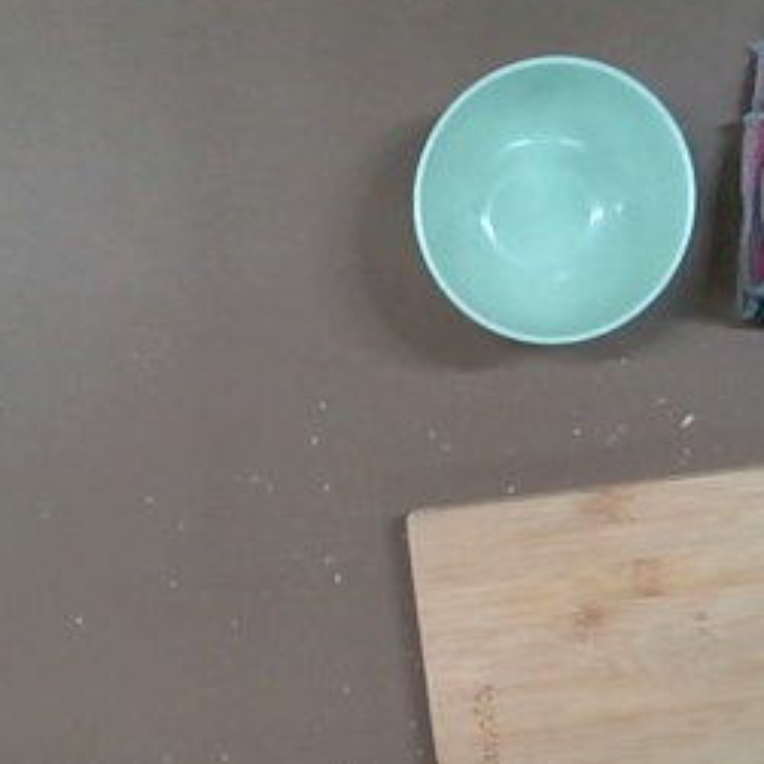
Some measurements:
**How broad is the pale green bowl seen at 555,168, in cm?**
11.9 cm

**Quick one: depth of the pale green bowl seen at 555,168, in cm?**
53.4 cm

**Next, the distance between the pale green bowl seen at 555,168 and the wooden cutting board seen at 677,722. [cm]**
26.9 cm

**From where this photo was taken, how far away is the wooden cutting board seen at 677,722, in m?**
0.571 m

